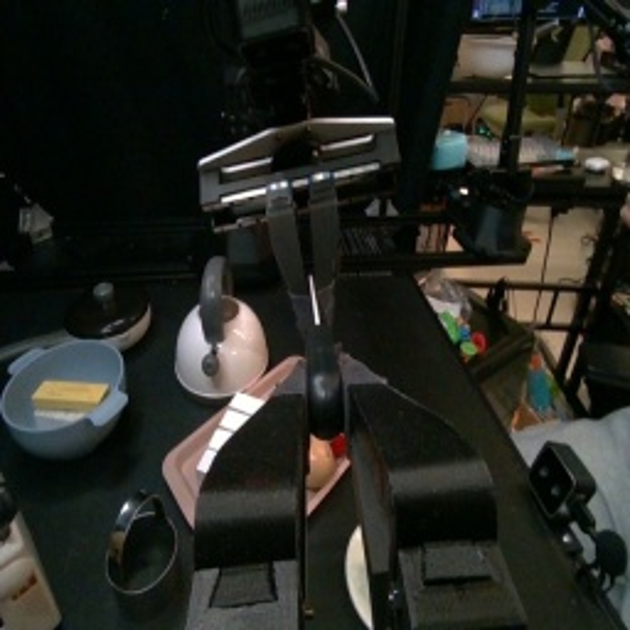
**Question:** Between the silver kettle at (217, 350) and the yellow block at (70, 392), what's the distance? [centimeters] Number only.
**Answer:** 16.5

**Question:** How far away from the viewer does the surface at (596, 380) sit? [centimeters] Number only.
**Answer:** 69.0

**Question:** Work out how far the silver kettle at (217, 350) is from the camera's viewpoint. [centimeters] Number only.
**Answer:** 44.7

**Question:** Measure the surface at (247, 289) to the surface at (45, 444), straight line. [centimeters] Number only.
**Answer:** 34.3

